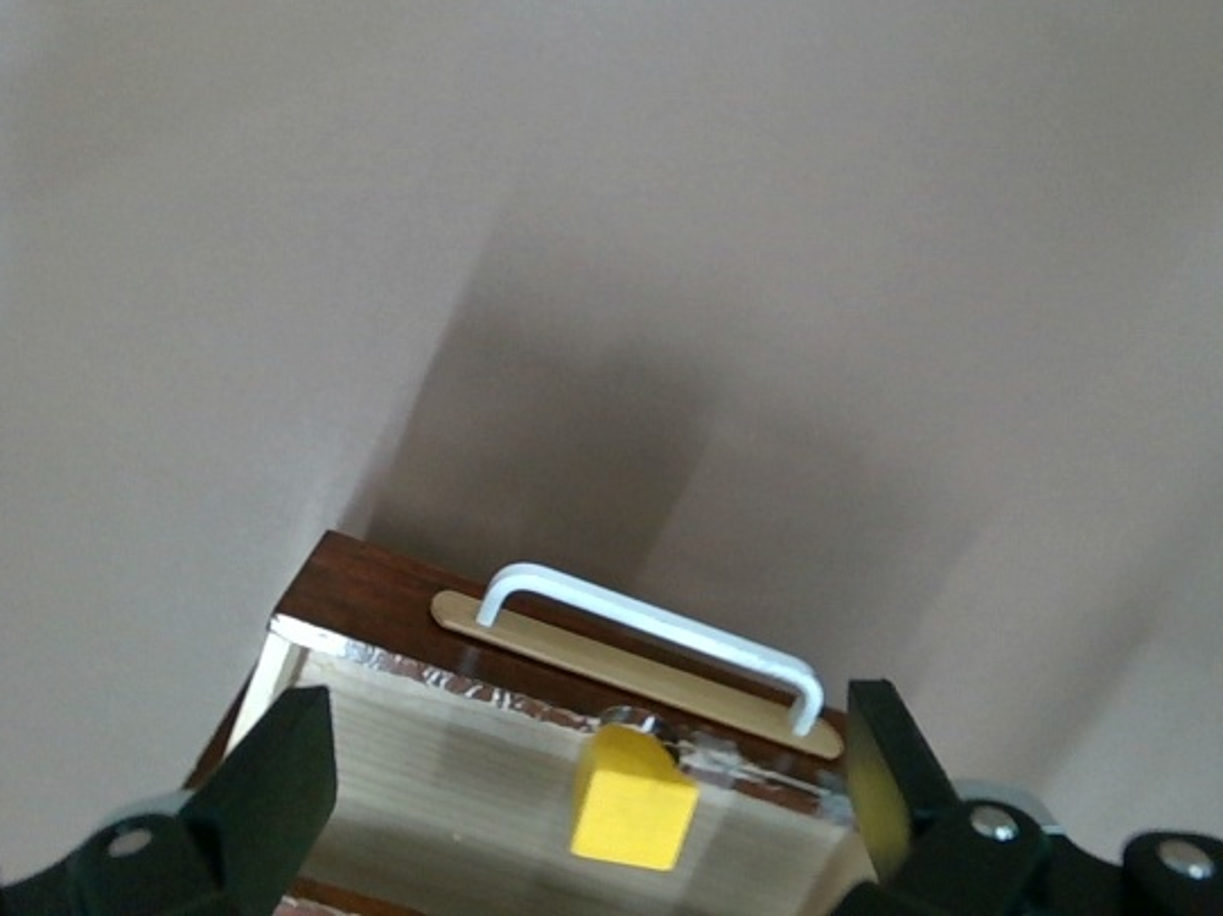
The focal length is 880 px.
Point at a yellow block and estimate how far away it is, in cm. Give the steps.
Location: (635, 802)
Edge pixels: (576, 787), (694, 808)
Apparent size = sqrt((694 - 576)**2 + (808 - 787)**2) = 120 px
Real size ~ 5.4 cm
Depth = focal length * real size / apparent size = 880 * 5.4 / 120 = 39.6 cm
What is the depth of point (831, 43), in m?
0.459
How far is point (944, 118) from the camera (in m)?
0.474
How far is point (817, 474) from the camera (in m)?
0.534
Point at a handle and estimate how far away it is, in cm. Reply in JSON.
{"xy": [569, 589], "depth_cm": 38.1}
